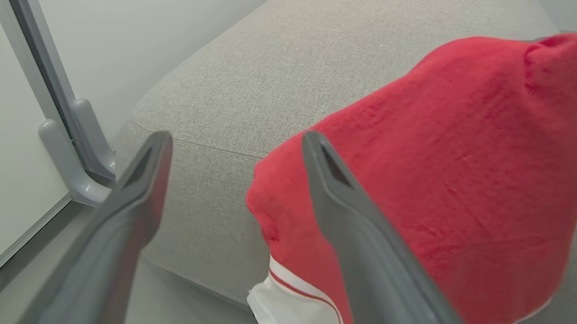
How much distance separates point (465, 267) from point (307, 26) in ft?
1.361

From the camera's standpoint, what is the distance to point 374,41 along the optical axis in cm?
44.7

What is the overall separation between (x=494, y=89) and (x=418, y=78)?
33 mm

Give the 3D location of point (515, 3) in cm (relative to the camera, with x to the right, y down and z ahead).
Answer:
(38.3, -26.8, 58.0)

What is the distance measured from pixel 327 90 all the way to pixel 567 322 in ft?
0.886

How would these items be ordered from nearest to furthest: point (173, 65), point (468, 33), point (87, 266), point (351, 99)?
point (87, 266) → point (351, 99) → point (468, 33) → point (173, 65)

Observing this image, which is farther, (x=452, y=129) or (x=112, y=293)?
(x=452, y=129)

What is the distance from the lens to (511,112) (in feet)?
0.511

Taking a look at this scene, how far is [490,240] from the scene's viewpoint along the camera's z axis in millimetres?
176

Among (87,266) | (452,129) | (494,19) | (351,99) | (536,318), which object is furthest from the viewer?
(494,19)

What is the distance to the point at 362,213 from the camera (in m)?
0.076

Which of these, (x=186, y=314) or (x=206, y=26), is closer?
(x=186, y=314)

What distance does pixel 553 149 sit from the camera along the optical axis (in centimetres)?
15.5

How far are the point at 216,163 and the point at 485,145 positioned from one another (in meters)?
0.246

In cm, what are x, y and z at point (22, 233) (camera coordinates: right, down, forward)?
(-48.3, 13.6, 58.0)

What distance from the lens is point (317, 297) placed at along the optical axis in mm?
261

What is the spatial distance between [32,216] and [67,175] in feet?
0.310

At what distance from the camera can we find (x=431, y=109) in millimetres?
172

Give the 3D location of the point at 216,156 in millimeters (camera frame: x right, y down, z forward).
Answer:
(-74, -6, 348)

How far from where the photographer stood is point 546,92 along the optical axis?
0.487 feet

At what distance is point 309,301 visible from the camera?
0.873 ft

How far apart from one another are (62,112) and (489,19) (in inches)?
29.41

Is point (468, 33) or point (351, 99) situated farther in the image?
point (468, 33)
